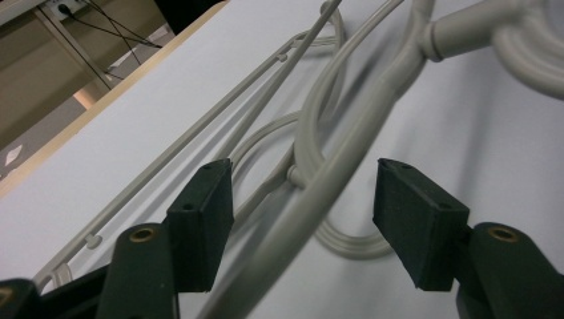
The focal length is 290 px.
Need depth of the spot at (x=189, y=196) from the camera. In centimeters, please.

about 7.8 cm

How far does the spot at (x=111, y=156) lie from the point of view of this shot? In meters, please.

about 0.347 m

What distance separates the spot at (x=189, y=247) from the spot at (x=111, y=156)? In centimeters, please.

about 33.1 cm

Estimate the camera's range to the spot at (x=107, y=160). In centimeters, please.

about 34.5 cm

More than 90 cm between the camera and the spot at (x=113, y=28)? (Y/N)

Y

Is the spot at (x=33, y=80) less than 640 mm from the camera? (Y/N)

N

